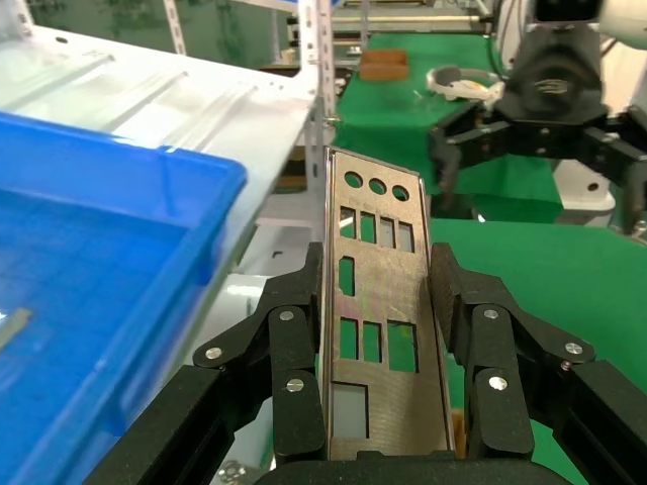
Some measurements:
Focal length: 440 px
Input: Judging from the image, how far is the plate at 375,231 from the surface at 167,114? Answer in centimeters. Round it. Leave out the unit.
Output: 48
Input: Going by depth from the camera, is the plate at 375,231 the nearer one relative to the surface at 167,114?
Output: yes
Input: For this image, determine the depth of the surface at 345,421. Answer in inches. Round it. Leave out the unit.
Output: 5
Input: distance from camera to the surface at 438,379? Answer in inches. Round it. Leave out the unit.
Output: 5
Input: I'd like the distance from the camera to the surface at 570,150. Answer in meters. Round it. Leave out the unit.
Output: 0.31
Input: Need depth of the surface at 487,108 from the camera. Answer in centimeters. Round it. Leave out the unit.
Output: 33
